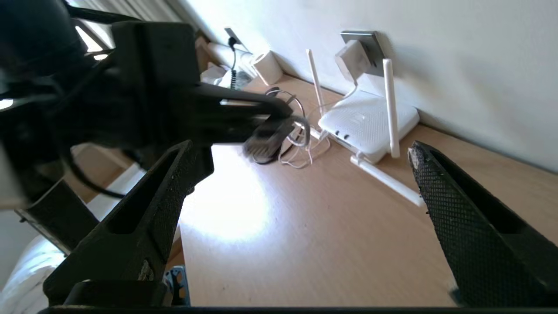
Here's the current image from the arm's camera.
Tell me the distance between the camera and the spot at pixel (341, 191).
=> Looking through the camera, the spot at pixel (341, 191) is about 19.9 in away.
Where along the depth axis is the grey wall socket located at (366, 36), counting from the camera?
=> In this image, the depth of the grey wall socket located at (366, 36) is roughly 17.9 in.
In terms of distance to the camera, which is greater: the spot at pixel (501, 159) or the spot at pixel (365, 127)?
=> Between the spot at pixel (501, 159) and the spot at pixel (365, 127), the greater distance from the camera belongs to the spot at pixel (365, 127).
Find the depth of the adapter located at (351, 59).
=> The adapter located at (351, 59) lies at roughly 19.1 in from the camera.
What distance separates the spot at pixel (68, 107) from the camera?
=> The photo places the spot at pixel (68, 107) at a depth of 6.8 in.
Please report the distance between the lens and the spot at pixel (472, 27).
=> Judging by eye, the spot at pixel (472, 27) is 11.9 in from the camera.
